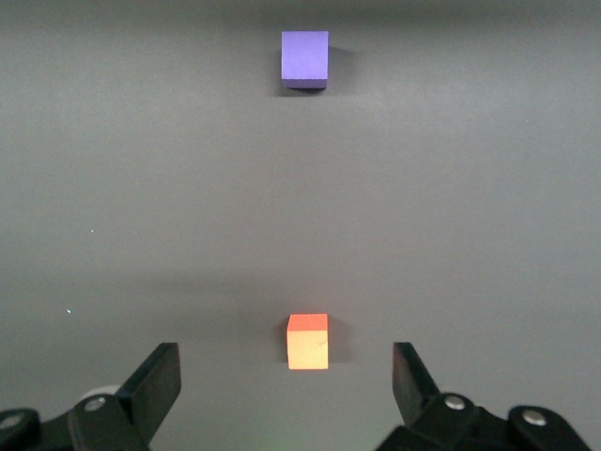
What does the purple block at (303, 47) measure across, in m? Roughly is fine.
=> around 0.06m
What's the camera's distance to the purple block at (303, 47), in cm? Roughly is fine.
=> around 47cm
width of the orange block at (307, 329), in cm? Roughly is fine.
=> around 6cm
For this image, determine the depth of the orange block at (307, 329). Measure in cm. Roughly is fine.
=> around 55cm
